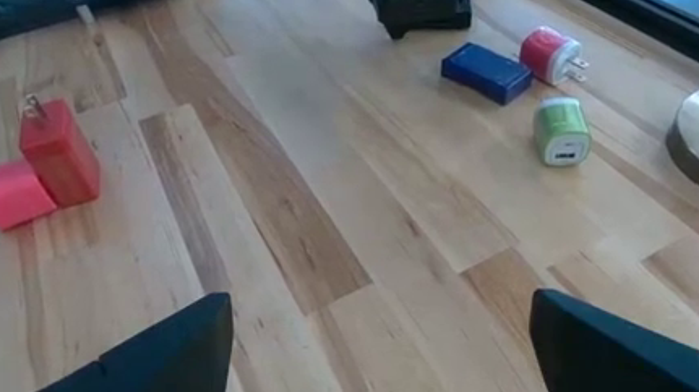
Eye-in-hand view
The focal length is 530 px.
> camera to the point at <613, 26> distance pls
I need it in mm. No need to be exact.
Approx. 462 mm.
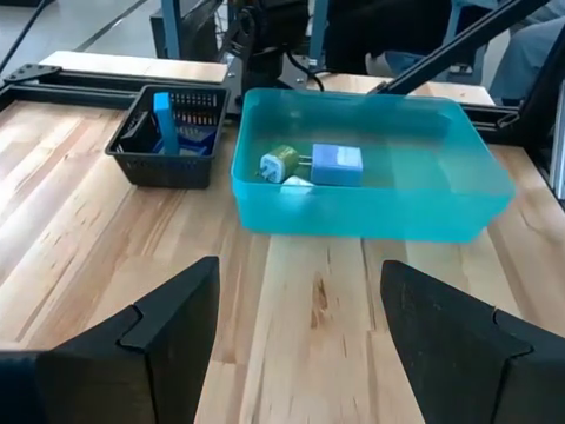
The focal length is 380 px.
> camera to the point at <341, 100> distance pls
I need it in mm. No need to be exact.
Approx. 476 mm.
